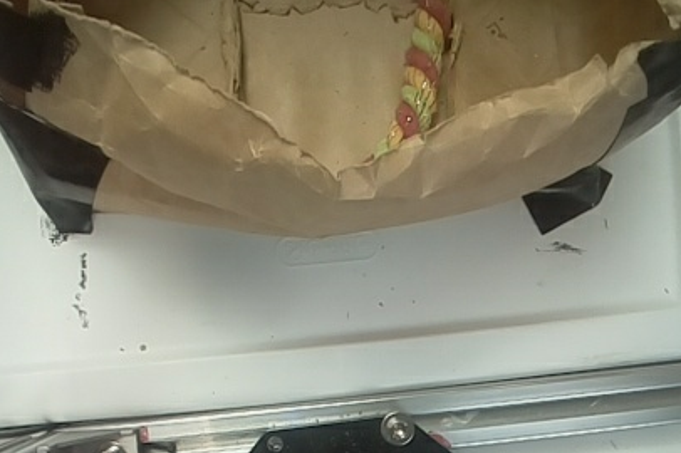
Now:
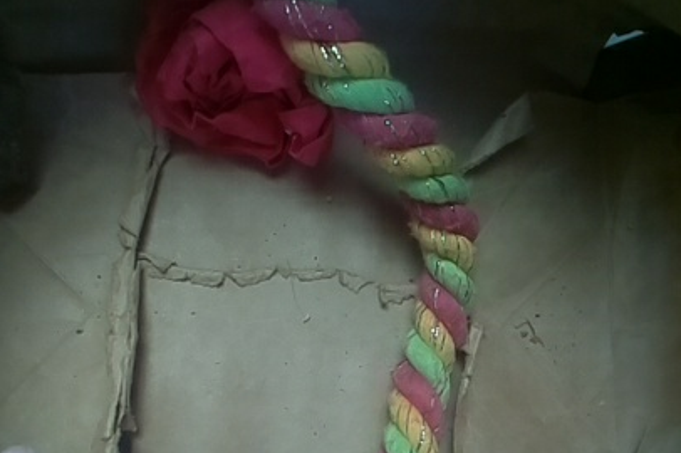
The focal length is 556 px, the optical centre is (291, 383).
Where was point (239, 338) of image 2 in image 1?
[303, 46]
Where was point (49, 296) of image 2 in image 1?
[181, 30]
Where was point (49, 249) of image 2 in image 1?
[179, 1]
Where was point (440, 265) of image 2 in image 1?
out of view
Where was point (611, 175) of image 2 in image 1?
out of view
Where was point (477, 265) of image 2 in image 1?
out of view
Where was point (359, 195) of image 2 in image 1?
out of view
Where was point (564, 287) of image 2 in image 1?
out of view
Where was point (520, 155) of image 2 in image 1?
out of view
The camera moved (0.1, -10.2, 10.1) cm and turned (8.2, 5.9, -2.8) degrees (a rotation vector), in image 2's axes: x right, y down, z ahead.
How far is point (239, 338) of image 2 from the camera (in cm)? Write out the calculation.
In image 1: (303, 46)
Lens distortion: too large to triangulate
Depth ~ 16.2 cm
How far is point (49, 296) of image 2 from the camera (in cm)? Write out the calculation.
In image 1: (181, 30)
Lens distortion: too large to triangulate
Depth ~ 15.9 cm
